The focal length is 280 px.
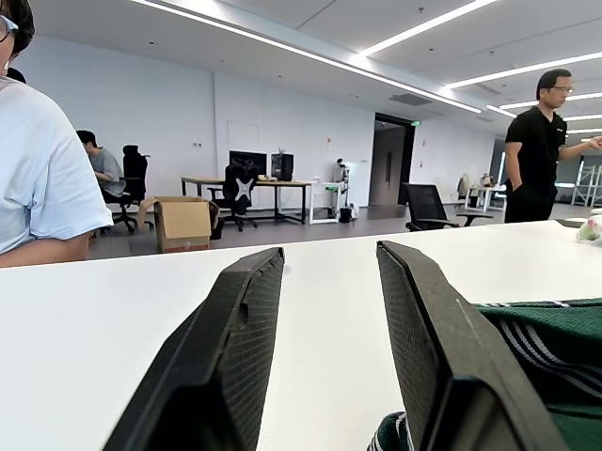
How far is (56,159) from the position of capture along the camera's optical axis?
645mm

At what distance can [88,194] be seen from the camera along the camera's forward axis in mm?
694

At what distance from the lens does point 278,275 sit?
9.8 cm

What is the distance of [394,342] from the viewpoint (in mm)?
80

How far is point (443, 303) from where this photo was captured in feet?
0.203

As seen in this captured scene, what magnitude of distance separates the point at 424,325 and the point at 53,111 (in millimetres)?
929

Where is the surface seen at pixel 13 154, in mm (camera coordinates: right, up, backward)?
(-620, 179, -578)

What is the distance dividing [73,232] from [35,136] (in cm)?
21.8

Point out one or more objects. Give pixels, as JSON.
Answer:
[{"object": "t-shirt", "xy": [541, 343]}, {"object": "bare white table", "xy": [123, 301]}]

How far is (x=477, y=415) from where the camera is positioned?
0.050 meters

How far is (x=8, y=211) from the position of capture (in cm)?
59.0

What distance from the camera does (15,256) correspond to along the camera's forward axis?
1.981 feet

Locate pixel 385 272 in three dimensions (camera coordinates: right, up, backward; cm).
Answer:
(2.2, -0.9, -8.8)
